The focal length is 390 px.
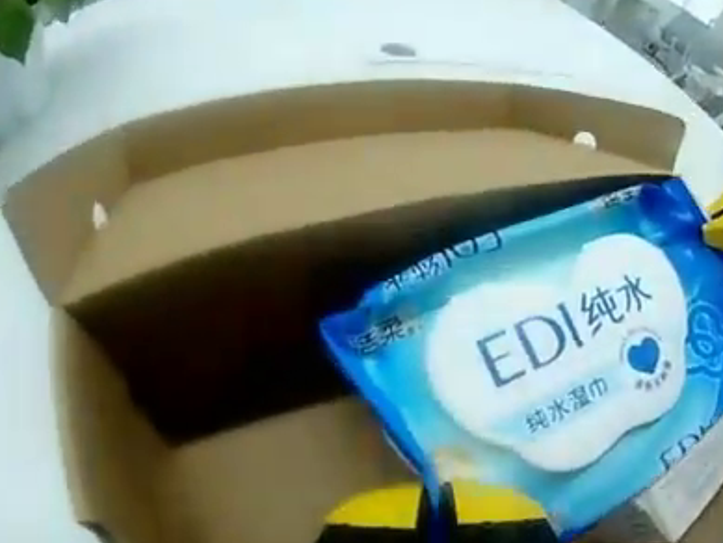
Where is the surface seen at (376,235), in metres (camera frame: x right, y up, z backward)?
(0.005, 0.012, -0.129)

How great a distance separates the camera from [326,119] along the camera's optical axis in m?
0.248

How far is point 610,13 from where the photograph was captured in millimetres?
3243

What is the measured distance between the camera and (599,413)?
106mm

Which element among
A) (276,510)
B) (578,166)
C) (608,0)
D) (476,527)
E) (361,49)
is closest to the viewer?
(476,527)

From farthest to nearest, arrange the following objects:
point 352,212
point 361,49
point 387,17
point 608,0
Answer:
point 608,0, point 387,17, point 361,49, point 352,212

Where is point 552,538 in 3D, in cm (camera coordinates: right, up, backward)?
(3.9, -5.8, -6.3)

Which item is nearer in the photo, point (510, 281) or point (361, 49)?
point (510, 281)

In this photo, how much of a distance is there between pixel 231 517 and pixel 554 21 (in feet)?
3.029

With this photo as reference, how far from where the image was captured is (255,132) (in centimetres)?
23.5

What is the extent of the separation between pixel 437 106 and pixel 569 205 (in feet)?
0.513

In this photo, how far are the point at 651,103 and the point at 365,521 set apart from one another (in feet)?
2.244

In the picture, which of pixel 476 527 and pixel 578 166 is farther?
pixel 578 166

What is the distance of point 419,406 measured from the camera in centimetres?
11.6

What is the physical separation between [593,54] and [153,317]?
75.6 cm

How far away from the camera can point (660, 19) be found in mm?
2849

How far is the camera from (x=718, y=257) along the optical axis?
0.390ft

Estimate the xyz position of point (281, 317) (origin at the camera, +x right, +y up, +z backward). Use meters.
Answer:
(-0.029, -0.016, -0.140)

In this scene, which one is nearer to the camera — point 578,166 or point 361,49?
point 578,166

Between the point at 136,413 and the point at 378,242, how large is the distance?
0.366ft

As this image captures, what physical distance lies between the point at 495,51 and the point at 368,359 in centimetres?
47.8

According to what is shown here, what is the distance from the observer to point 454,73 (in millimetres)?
375

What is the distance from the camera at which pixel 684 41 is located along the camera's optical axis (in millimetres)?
2702
